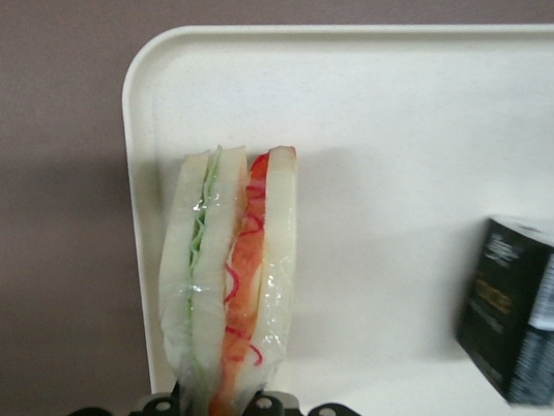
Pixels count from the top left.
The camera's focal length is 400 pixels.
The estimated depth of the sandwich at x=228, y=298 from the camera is 12.3 cm.
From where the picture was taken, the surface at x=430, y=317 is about 22.0 cm away.
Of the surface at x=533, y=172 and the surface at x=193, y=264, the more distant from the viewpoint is the surface at x=533, y=172.
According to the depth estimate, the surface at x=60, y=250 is 21.4 cm from the camera.
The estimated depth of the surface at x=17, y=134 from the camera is 20.1 cm.
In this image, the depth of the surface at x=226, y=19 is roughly 19.0 cm.
